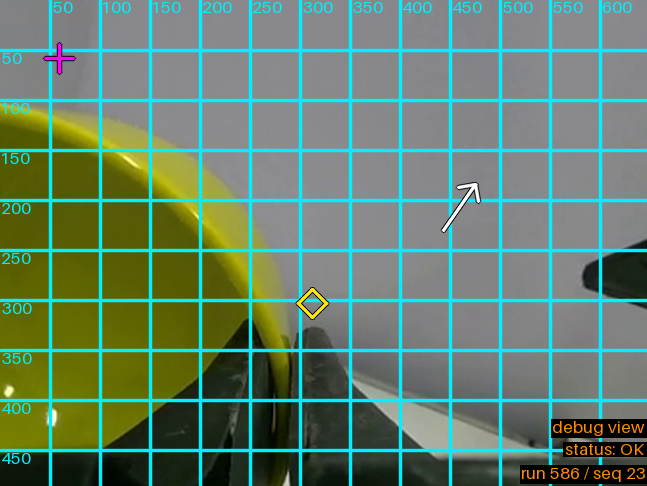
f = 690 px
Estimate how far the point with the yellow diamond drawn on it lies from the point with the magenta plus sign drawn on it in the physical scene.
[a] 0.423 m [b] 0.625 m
[a]
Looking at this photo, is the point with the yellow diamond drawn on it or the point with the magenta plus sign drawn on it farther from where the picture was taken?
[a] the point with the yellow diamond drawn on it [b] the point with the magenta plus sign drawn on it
[a]
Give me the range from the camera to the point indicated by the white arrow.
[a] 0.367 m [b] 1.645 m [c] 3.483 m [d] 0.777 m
[d]
